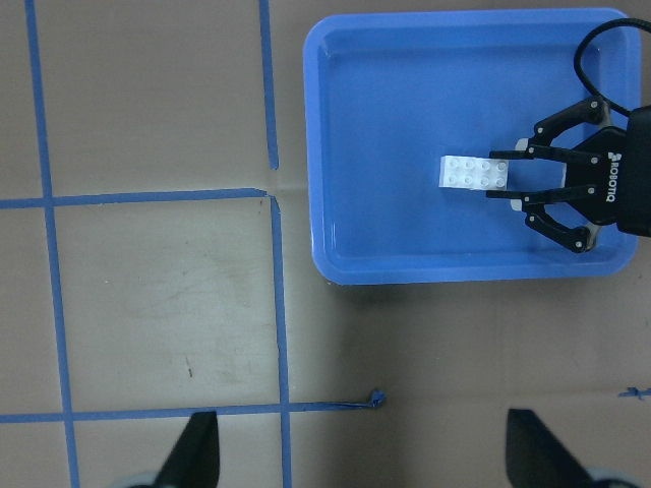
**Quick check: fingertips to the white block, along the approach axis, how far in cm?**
Approx. 33.5 centimeters.

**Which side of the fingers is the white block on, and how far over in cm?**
12.2 centimeters to the right.

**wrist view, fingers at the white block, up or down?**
Up.

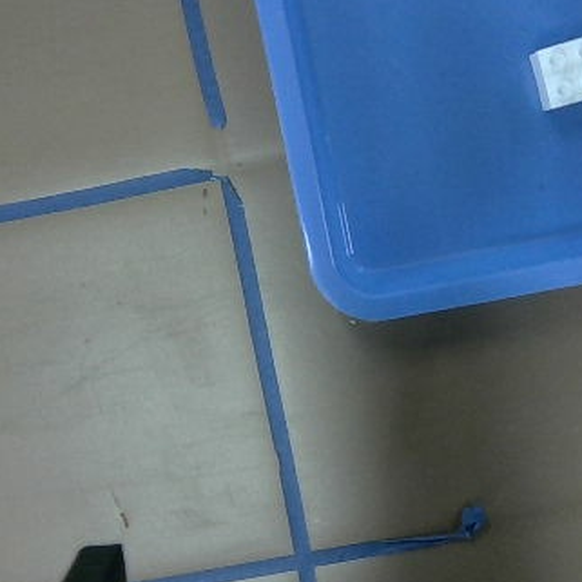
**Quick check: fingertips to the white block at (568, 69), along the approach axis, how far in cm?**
Approx. 30.8 centimeters.

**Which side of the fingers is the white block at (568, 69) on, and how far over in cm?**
11.7 centimeters to the right.

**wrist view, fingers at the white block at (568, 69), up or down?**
Up.

